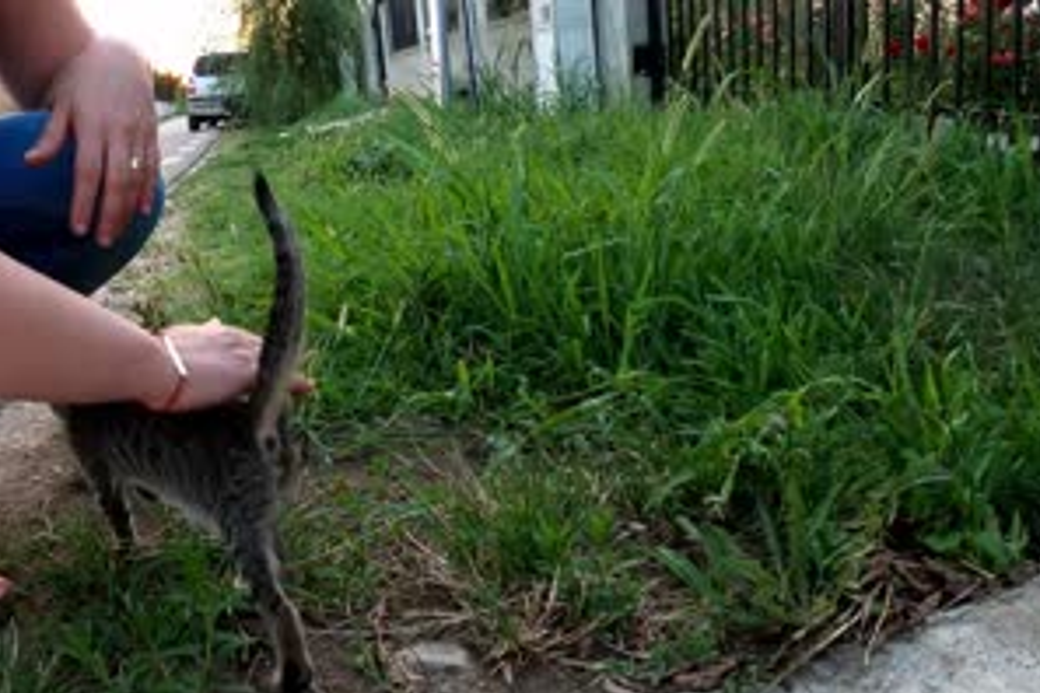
Q1. I want to know how far the tabby kitten is from the camera.
1) 24.0ft 2) 14.7ft 3) 9.0ft 4) 5.5ft
A1. 4

